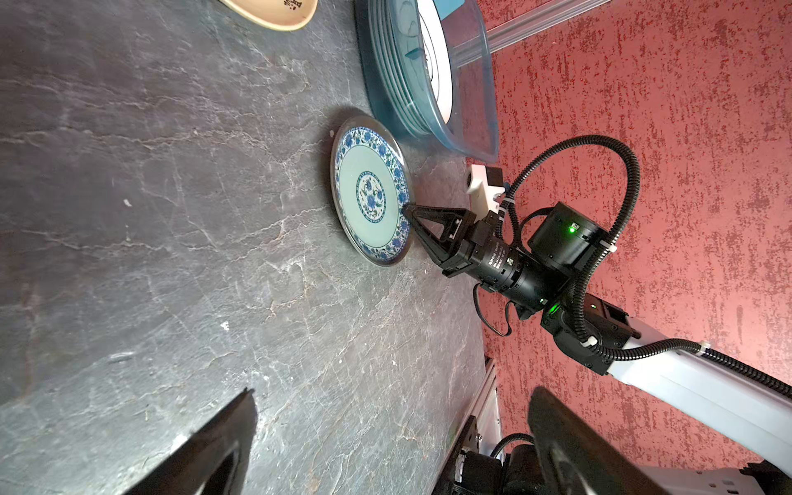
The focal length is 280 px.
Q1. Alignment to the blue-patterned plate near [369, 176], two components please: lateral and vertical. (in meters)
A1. 0.022 to the left; 0.013 up

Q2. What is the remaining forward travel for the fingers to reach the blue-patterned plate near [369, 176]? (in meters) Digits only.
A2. 0.249

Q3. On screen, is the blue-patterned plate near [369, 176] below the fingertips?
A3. no

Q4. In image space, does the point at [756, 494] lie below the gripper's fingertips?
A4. yes

